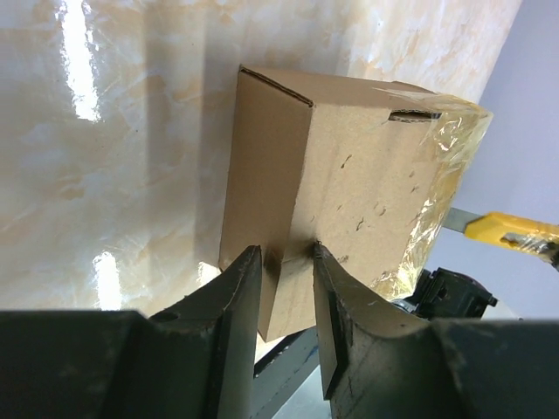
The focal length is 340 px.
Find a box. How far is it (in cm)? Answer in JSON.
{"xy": [348, 163], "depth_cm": 12.9}
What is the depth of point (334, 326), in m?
0.079
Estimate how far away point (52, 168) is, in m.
0.107
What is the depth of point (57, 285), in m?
0.125
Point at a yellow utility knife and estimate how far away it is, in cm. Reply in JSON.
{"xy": [498, 229], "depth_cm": 17.7}
